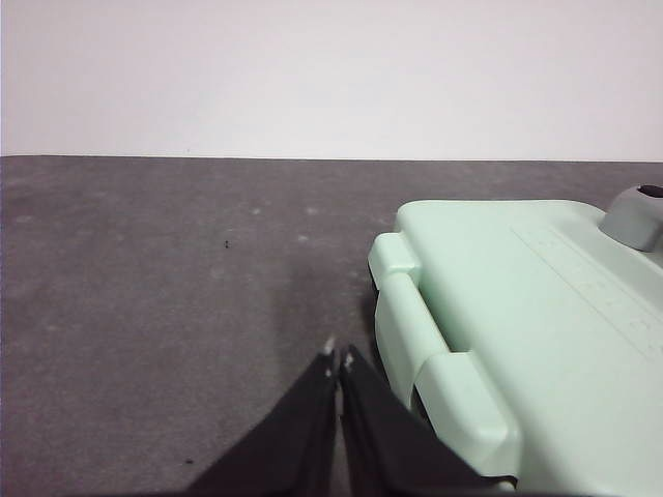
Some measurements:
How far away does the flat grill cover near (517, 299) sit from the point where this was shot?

243 mm, roughly.

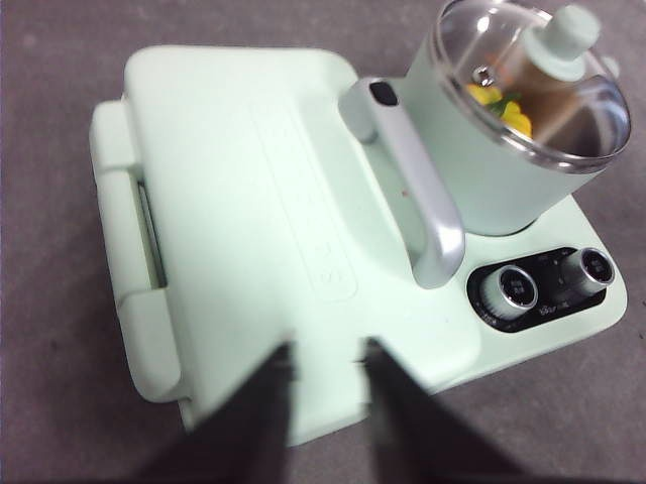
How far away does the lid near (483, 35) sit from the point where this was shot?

361 mm, roughly.

